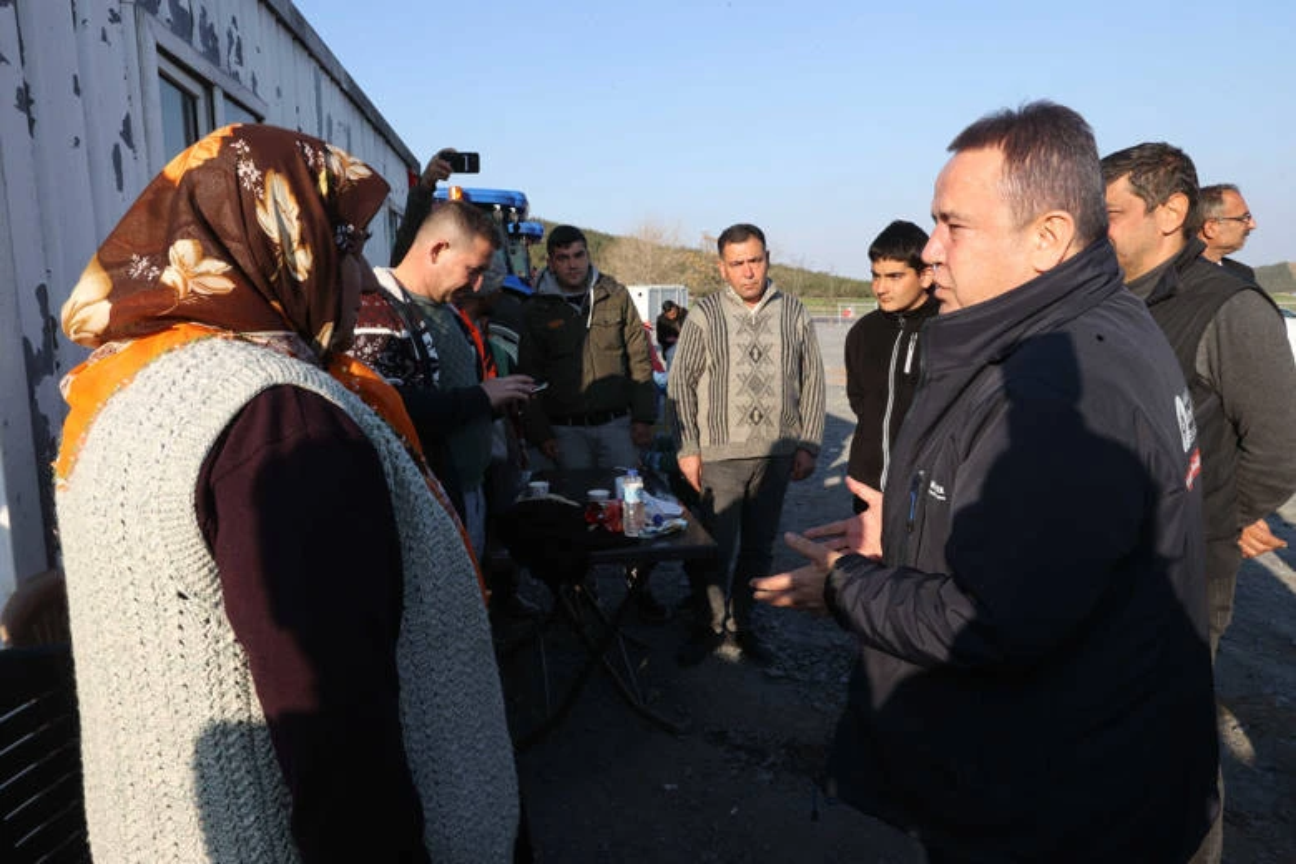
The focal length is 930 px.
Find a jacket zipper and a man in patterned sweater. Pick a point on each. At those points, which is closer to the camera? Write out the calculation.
Jacket zipper: at (891, 404), depth ~ 332.8 cm
Man in patterned sweater: at (741, 431), depth ~ 369.7 cm
Comparison: 332.8 < 369.7
Answer: jacket zipper
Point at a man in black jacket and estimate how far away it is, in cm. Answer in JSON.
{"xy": [886, 353], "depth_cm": 350.1}
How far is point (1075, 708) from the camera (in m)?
1.521
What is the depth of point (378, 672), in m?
1.238
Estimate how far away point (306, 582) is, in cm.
119.3
